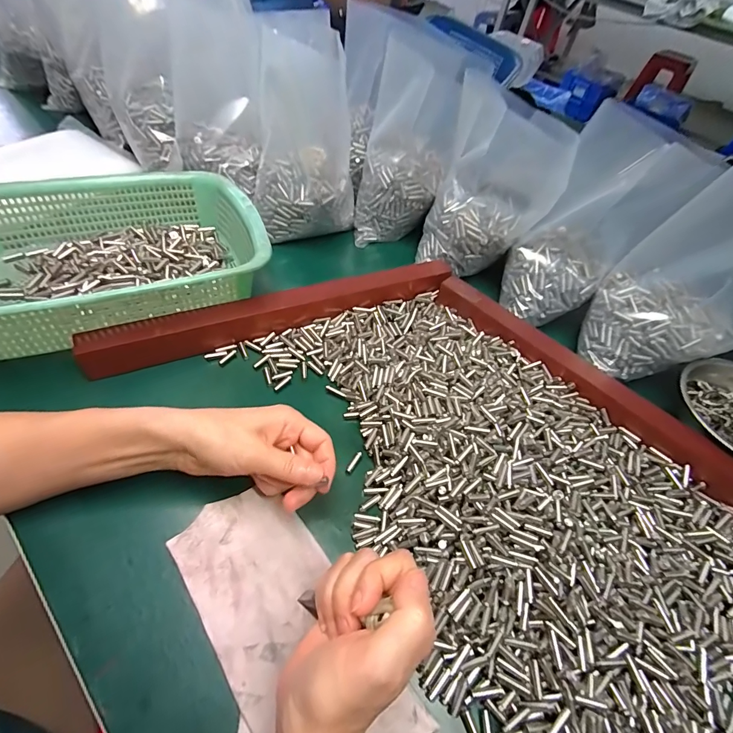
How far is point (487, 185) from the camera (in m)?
0.416
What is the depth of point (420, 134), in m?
0.455
